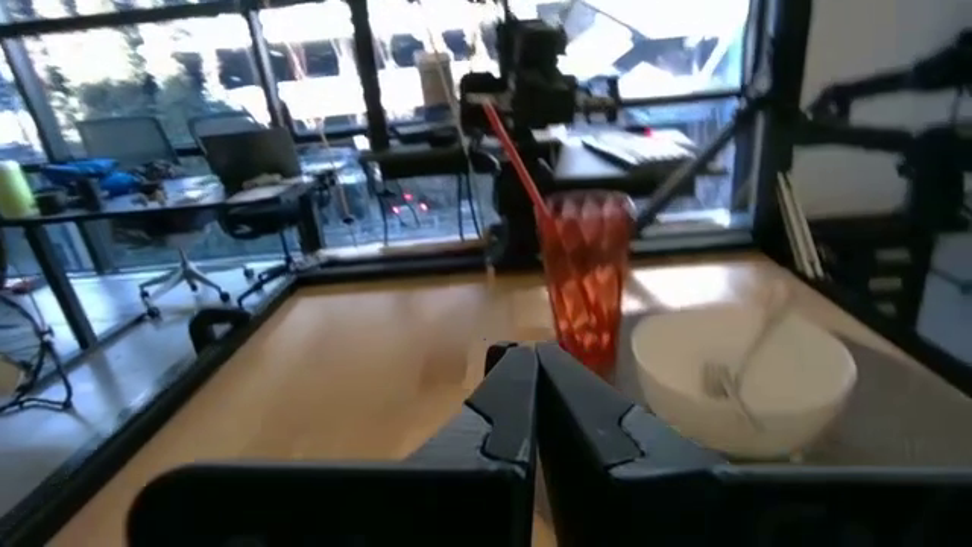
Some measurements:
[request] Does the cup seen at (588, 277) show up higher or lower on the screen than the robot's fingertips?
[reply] Higher
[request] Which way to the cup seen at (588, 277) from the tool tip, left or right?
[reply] Right
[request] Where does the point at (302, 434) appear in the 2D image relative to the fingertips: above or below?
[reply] Below
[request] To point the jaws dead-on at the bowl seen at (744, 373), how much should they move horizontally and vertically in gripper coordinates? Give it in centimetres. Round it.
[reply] 21 cm right, 17 cm down
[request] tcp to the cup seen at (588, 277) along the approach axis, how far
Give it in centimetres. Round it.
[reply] 32 cm
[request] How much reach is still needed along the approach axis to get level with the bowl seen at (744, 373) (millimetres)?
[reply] 272 mm
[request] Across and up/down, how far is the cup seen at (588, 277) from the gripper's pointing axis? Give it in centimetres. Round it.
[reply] 8 cm right, 10 cm down
